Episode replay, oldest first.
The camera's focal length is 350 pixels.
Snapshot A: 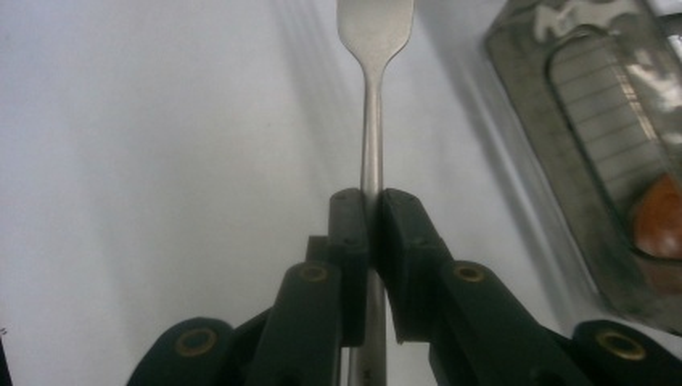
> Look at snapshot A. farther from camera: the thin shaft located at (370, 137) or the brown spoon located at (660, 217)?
the brown spoon
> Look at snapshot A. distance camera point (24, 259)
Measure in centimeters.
16.0 centimetres
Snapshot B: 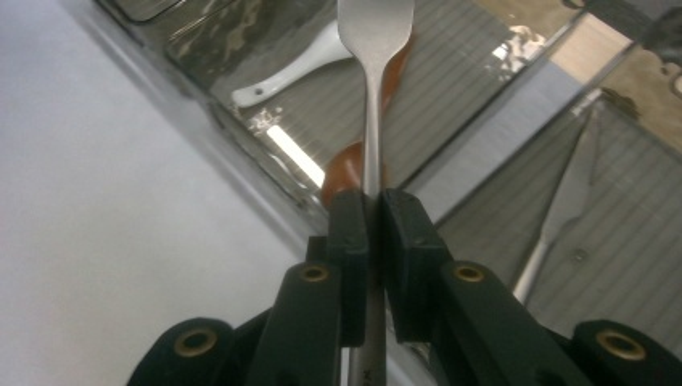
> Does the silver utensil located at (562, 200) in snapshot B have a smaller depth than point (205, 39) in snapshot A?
no
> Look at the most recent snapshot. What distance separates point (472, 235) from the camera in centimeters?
23.8 centimetres
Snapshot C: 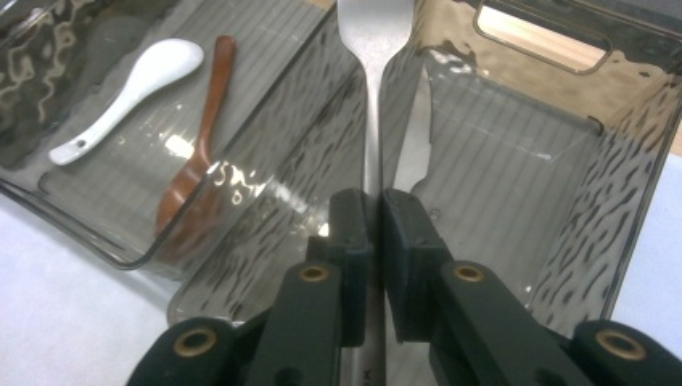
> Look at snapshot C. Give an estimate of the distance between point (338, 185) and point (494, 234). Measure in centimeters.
10.8 centimetres
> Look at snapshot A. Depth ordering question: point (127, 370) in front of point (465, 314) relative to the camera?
no
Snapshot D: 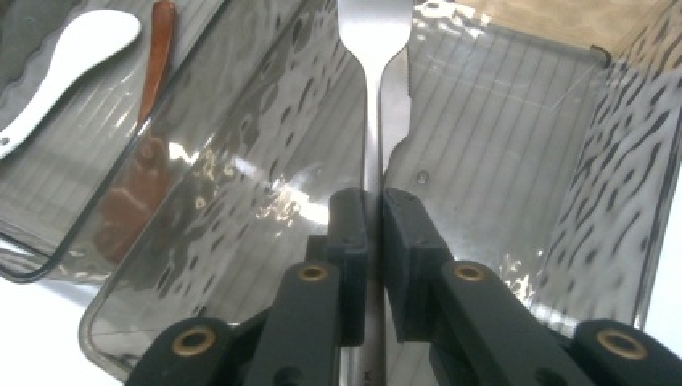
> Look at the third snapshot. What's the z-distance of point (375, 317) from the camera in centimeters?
9.0 centimetres
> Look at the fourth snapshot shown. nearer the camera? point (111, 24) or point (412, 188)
point (412, 188)
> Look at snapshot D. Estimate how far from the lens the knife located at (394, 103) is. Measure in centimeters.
21.2 centimetres
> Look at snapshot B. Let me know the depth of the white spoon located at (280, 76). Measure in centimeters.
27.1 centimetres
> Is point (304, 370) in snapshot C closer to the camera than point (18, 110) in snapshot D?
yes
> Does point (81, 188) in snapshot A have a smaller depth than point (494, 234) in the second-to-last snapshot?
yes
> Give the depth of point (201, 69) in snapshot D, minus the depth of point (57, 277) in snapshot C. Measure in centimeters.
-7.6 centimetres
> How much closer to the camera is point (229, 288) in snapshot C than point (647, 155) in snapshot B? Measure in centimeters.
6.5 centimetres
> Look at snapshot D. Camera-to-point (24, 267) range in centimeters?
11.9 centimetres
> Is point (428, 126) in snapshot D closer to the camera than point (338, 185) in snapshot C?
yes
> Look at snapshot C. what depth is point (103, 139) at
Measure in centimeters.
25.9 centimetres
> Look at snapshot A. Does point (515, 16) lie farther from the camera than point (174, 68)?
no
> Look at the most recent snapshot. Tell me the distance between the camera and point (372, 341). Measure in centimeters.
9.0 centimetres
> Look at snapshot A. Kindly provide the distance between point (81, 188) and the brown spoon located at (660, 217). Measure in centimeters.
24.0 centimetres
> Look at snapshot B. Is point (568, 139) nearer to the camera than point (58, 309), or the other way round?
point (58, 309)
